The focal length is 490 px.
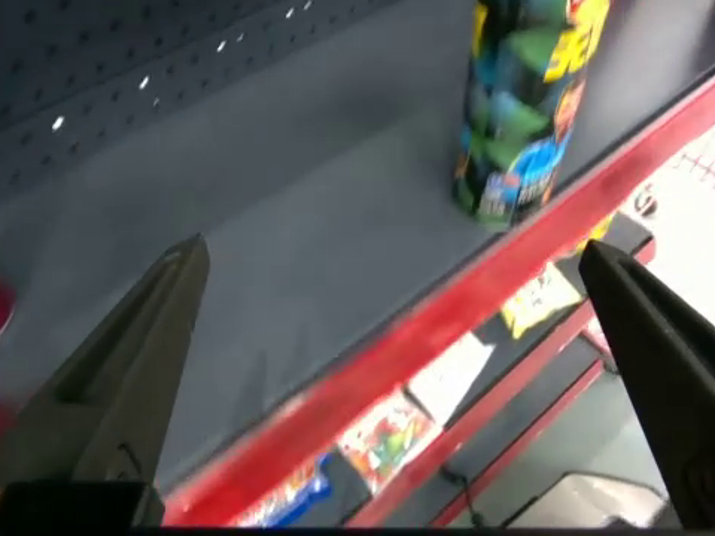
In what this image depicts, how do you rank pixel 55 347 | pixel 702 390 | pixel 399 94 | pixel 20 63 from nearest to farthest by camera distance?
pixel 702 390 < pixel 55 347 < pixel 20 63 < pixel 399 94

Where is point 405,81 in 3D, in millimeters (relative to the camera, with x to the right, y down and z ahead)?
(46, -172, 450)

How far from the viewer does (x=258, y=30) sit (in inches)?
18.11

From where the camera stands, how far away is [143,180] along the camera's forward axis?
0.399 meters

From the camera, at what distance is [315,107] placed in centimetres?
43.6

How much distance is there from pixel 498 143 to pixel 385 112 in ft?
0.546

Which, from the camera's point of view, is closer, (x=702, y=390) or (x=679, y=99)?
(x=702, y=390)

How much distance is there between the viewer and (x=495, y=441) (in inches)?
42.88

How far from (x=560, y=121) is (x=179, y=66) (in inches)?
12.90

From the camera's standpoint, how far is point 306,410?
0.273 meters

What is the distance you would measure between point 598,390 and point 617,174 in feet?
3.433

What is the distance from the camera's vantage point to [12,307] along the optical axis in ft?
1.097

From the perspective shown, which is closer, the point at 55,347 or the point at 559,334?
the point at 55,347

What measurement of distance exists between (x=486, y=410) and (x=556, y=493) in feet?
1.170

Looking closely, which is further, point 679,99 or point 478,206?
point 679,99

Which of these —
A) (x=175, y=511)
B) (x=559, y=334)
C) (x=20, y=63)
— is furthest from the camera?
(x=559, y=334)

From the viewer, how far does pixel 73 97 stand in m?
0.394

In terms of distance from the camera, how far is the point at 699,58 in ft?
1.409

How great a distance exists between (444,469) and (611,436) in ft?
1.499

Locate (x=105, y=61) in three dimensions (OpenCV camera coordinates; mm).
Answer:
(-201, -165, 393)

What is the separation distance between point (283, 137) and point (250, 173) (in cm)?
4.8

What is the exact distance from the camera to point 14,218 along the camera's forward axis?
388 mm

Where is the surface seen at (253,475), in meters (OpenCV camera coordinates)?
(-0.057, 0.115, 0.269)
